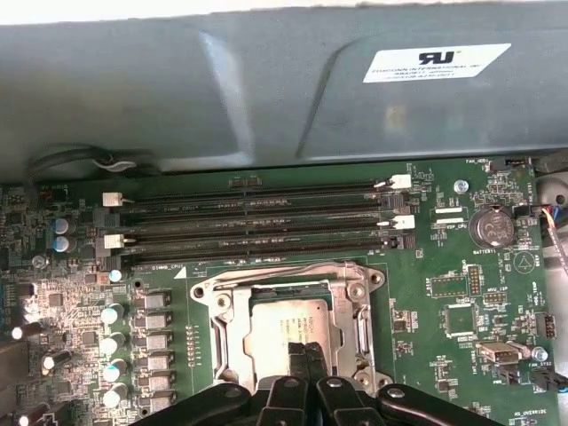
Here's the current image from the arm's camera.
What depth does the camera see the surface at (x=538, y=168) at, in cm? About 19.3 cm from the camera.
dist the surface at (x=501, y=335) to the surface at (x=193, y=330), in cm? The distance is about 16.8 cm.
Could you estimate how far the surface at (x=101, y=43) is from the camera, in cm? Depth: 7.3 cm.
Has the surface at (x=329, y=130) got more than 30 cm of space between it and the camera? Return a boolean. False
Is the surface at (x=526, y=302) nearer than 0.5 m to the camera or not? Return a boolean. True
